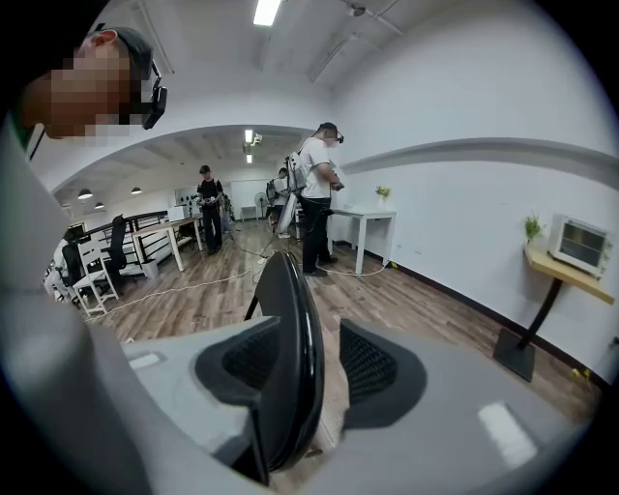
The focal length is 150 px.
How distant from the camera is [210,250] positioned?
273.3 centimetres

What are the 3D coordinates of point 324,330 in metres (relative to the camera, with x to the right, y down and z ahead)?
(0.105, 0.633, 1.009)

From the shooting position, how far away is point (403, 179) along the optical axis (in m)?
1.524

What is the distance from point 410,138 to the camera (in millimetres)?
1192

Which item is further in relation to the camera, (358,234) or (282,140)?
(282,140)

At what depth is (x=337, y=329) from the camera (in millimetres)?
1010

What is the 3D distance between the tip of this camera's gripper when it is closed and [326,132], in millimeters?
1766

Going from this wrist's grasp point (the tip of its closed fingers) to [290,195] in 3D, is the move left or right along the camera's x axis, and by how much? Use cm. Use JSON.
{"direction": "left", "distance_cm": 20.1}

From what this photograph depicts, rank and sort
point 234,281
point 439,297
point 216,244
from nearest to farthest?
1. point 439,297
2. point 234,281
3. point 216,244

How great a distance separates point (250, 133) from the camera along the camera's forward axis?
3.349 metres

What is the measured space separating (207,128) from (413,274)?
3.672 metres

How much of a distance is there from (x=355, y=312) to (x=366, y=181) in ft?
6.384

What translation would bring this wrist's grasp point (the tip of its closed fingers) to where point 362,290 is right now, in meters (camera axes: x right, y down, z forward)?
(0.554, 0.414, 1.354)

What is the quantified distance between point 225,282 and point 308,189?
1.499m

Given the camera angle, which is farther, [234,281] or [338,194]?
[338,194]

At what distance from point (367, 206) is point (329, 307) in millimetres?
1714

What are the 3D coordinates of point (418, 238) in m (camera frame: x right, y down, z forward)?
(1.277, -0.098, 1.496)

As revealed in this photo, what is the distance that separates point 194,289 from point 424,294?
2.644m

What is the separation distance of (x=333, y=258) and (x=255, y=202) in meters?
5.270

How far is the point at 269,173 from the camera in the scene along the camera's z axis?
598.8 cm

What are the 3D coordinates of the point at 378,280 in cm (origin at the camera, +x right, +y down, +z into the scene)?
(80.9, 40.9, 161.5)

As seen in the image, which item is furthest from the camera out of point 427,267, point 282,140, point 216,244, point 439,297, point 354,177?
point 282,140

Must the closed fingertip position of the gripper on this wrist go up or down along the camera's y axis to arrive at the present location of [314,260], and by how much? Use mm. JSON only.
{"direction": "down", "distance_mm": 117}

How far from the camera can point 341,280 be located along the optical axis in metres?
1.666

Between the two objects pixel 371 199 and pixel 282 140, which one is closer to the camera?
pixel 371 199

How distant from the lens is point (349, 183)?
8.188ft

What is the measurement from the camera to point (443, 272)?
123.4 cm
